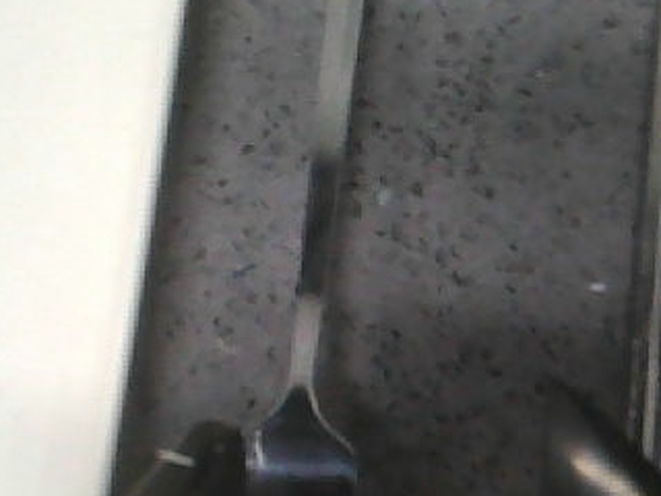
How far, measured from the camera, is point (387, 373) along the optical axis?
19.6cm

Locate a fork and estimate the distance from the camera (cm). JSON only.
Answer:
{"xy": [325, 197], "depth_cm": 19.7}

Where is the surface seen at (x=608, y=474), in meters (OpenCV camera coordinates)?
(0.026, 0.021, 0.095)

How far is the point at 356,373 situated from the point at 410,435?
0.016 meters

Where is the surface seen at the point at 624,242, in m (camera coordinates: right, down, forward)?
(0.058, -0.001, 0.198)

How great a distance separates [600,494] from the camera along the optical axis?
0.092 m

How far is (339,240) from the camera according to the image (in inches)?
7.79

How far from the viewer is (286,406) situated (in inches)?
7.54

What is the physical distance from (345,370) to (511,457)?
3.6 cm

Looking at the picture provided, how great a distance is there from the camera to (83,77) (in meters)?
0.199

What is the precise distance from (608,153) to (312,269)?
0.063 metres

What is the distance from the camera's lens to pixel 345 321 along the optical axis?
0.197m

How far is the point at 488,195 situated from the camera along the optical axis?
199 millimetres

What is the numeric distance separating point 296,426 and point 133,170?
0.058 meters

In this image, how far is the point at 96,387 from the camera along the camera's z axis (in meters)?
0.194
